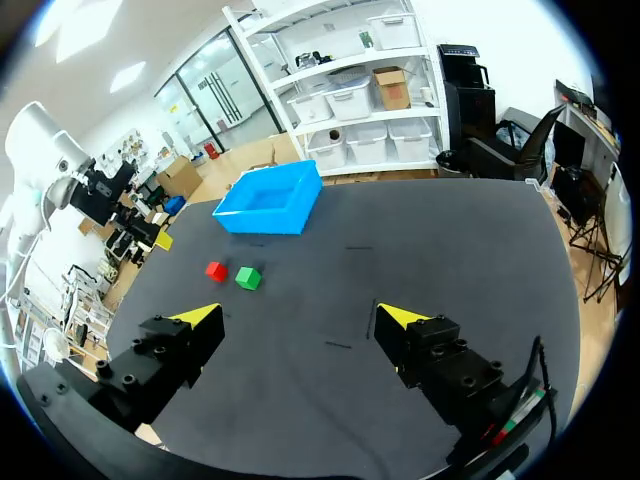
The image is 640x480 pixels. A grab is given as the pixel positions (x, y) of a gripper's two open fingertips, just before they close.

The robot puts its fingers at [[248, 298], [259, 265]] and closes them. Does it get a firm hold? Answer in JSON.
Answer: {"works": true}

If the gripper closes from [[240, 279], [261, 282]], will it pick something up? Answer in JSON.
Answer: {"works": true}

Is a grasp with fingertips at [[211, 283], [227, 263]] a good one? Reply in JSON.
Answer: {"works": true}

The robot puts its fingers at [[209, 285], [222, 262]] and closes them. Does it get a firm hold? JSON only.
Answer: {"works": true}

